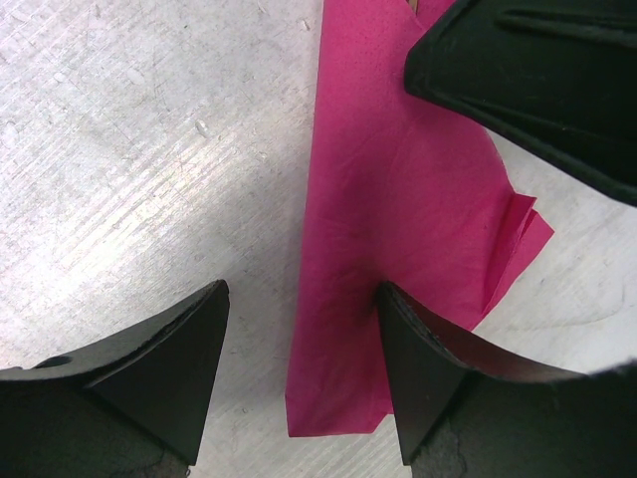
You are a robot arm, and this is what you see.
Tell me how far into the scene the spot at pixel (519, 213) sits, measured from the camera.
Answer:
about 15.1 cm
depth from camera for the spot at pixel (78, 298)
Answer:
about 14.5 cm
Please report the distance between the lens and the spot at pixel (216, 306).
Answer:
about 13.2 cm
